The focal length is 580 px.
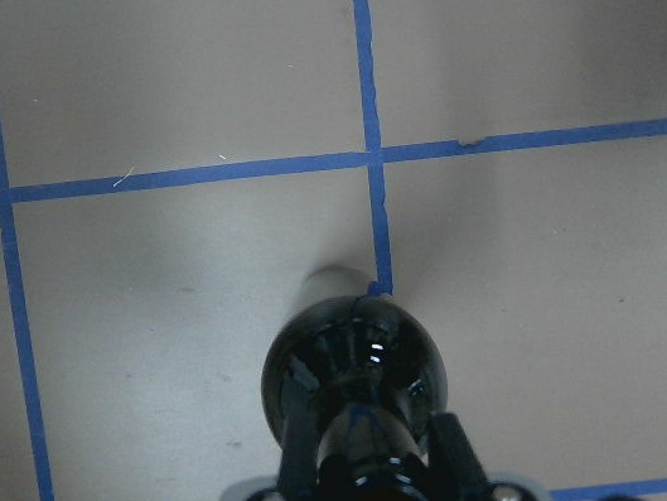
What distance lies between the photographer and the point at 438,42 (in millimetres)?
361

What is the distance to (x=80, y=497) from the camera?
1.318 ft

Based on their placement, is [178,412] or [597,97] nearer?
[597,97]

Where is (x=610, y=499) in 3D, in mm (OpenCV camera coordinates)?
(52, 47, 111)

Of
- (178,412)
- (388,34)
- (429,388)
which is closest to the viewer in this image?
(429,388)

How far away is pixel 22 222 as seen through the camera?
1.240 feet

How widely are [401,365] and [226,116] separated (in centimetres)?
21.9

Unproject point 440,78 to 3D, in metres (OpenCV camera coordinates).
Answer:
(0.068, -0.108, 0.364)

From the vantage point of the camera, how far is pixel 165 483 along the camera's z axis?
400mm

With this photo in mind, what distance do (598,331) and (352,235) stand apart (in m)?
0.173

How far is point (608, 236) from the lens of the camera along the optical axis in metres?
0.376

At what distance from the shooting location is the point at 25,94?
0.367 metres

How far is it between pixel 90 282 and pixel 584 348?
1.074ft

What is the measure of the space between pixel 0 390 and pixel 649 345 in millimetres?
432

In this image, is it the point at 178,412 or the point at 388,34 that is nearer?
the point at 388,34

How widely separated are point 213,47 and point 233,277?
14.7 centimetres

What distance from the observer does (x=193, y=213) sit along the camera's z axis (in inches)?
14.81

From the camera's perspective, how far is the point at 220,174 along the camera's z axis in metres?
0.373

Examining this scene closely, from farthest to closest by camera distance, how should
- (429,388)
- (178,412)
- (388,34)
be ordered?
(178,412) > (388,34) > (429,388)

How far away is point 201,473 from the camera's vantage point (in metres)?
0.399

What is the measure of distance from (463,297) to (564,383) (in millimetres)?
89

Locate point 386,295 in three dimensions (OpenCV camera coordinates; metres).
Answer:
(0.034, 0.029, 0.380)
